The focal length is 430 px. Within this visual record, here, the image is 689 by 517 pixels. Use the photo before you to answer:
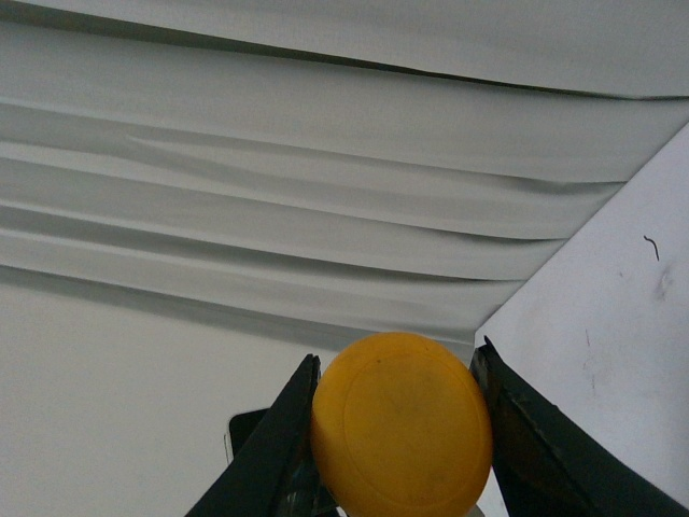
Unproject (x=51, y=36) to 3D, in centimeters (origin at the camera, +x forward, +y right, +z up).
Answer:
(33.1, -22.9, 17.7)

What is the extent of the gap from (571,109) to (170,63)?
0.329m

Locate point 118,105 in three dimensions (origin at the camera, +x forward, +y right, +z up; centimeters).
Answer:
(37.8, -20.2, 14.1)

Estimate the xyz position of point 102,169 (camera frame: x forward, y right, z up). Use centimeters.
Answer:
(47.8, -27.2, 10.5)

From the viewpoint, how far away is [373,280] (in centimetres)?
67.1

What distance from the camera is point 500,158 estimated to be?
0.403 metres

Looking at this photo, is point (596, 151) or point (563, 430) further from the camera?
point (596, 151)

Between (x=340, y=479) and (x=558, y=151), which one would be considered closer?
(x=340, y=479)

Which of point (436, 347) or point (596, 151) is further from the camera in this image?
point (596, 151)

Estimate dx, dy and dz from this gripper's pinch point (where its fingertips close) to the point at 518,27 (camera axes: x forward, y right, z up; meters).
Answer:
(0.190, 0.110, 0.184)

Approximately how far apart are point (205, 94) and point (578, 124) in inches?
12.62

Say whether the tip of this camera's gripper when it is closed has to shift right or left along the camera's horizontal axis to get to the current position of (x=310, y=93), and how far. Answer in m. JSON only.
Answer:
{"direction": "left", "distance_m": 0.037}

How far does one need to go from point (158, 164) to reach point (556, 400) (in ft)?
1.752

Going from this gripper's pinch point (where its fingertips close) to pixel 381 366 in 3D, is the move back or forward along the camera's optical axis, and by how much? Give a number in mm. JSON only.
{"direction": "back", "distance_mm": 17}

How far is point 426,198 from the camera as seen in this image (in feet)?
1.564

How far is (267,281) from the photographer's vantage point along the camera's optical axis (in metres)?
0.701

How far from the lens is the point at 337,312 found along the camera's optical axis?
0.793 meters

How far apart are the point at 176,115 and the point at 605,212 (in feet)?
1.500

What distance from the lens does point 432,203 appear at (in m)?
0.484

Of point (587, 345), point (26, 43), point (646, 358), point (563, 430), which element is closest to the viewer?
point (563, 430)

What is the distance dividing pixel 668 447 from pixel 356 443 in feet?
1.244

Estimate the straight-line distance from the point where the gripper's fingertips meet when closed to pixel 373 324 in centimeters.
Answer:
74.0

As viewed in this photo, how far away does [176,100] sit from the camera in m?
0.370

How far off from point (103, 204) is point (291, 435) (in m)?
0.567

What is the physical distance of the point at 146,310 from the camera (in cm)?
79.9

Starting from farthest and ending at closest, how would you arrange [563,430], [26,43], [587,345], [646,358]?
[587,345], [646,358], [26,43], [563,430]

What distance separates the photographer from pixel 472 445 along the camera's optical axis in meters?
0.079
